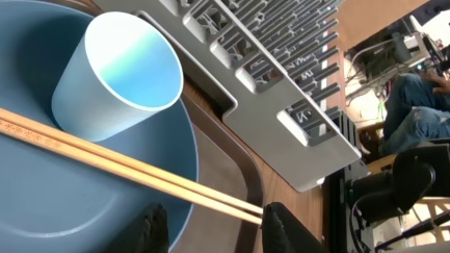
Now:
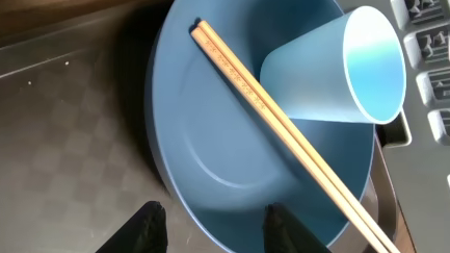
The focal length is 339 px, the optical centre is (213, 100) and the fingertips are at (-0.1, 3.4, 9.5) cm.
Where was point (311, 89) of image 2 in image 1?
[92, 108]
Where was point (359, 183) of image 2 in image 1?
[192, 165]
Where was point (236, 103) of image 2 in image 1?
[35, 152]
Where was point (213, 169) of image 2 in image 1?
[37, 228]
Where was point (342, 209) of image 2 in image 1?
[181, 196]
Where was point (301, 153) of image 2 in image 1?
[119, 168]
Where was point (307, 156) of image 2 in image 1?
[126, 168]
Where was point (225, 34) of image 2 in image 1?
out of view
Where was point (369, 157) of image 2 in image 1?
[191, 138]
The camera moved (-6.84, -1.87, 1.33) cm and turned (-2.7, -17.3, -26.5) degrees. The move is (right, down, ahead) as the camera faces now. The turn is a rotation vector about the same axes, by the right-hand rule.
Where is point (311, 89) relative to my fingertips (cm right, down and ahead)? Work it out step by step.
Same point in image 1: (92, 108)
Lens distortion: small
Without the rotation = (92, 108) rotated by (2.7, 17.3, 26.5) degrees = (208, 63)
Parallax in x = 208 - 311 = -103 px
Pixels from centre = 208 - 213 = -5 px
Depth = (focal length * move right - pixels from centre * move ahead) / parallax = (339 * (-6.84) - (-5) * 1.33) / (-103) = (-2318.76 - (-6.65)) / (-103) = -2312.11 / (-103) = 22.4 cm
Right of the camera = (x - centre x) * depth / focal length = (311 - 213) * 22.4 / 339 = 6.5 cm
Down from the camera = (y - centre y) * depth / focal length = (89 - 100) * 22.4 / 339 = -0.7 cm
From the fingertips = (right, down, depth) - fingertips = (6.5, -0.7, 22.4) - (-0.1, 3.4, 9.5) = (6.6, -4.1, 12.9) cm
Between the fingers? no
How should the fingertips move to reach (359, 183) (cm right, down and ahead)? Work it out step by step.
Same point in image 1: (192, 165)
Lens distortion: small
Without the rotation = (192, 165) rotated by (2.7, 17.3, 26.5) degrees = (268, 157)
Parallax in x = 268 - 359 = -91 px
Pixels from centre = 268 - 213 = 55 px
Depth = (focal length * move right - pixels from centre * move ahead) / parallax = (339 * (-6.84) - 55 * 1.33) / (-91) = (-2318.76 - 73.15) / (-91) = -2391.91 / (-91) = 26.3 cm
Right of the camera = (x - centre x) * depth / focal length = (359 - 213) * 26.3 / 339 = 11.3 cm
Down from the camera = (y - centre y) * depth / focal length = (183 - 100) * 26.3 / 339 = 6.4 cm
From the fingertips = (right, down, depth) - fingertips = (11.3, 6.4, 26.3) - (-0.1, 3.4, 9.5) = (11.4, 3.0, 16.8) cm
Between the fingers? no
